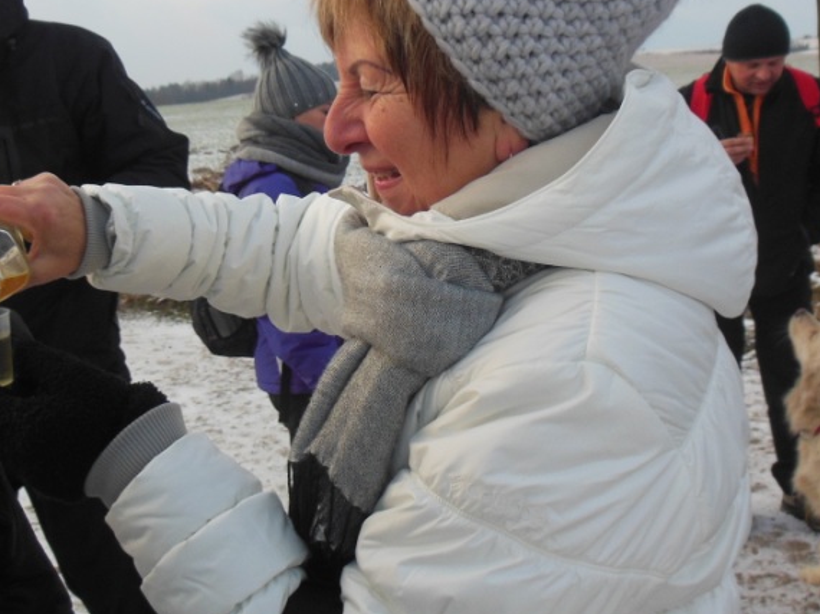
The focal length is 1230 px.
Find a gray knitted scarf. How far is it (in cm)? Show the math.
Position in the image: (381, 371)
Edges: (308, 565), (443, 245)
Apparent span = sqrt((443 - 308)^2 + (565 - 245)^2) = 347 px
Actual span: about 25.6 cm
Depth = focal length * actual span / apparent span = 1230 * 25.6 / 347 = 90.7 cm
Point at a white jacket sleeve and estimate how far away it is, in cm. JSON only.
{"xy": [215, 567], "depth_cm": 87.0}
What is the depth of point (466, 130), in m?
0.94
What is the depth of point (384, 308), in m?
0.91
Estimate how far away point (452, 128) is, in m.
0.94
